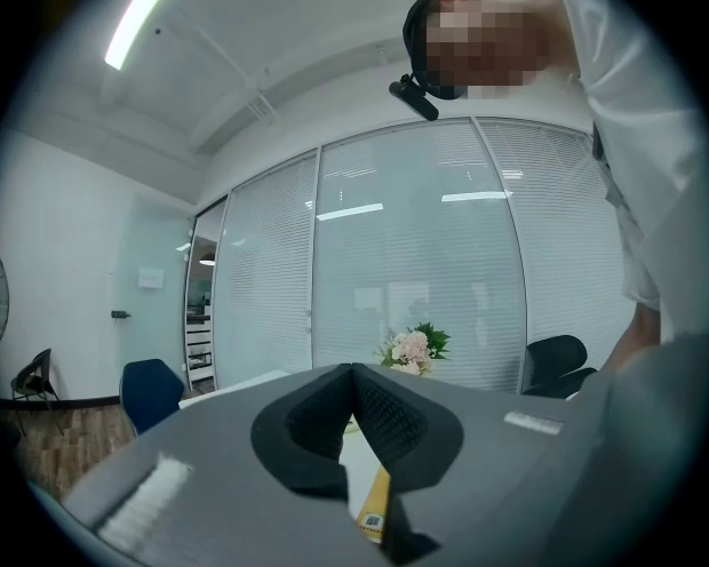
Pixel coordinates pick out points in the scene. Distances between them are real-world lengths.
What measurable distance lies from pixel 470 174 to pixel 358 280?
823 millimetres

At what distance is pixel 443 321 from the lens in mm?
700

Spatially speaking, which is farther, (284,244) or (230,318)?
(230,318)

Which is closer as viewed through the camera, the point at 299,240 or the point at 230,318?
the point at 299,240

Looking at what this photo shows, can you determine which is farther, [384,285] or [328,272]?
[328,272]

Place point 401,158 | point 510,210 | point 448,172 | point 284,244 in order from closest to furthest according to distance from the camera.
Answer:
1. point 510,210
2. point 448,172
3. point 401,158
4. point 284,244

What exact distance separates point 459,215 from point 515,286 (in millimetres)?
418

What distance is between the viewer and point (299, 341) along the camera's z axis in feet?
3.069

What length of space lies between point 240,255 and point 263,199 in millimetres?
484

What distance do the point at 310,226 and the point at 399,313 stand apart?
71.4 cm

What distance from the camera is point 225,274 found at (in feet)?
4.125

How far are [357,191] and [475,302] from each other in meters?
0.839

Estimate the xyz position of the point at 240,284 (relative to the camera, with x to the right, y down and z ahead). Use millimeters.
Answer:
(-860, 8, 1171)

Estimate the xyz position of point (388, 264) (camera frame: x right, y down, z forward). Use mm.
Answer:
(162, -90, 813)

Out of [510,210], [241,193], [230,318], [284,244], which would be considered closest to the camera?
[510,210]

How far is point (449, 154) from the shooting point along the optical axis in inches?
29.58

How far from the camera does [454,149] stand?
0.744 m

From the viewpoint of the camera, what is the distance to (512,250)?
613 mm

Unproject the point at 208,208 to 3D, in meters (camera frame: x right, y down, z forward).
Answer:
(-1.757, -0.891, 1.612)

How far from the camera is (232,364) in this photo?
1.133 meters

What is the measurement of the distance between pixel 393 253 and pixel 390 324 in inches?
13.27

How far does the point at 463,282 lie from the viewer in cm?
68.5

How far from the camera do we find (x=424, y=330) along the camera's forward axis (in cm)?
49.9
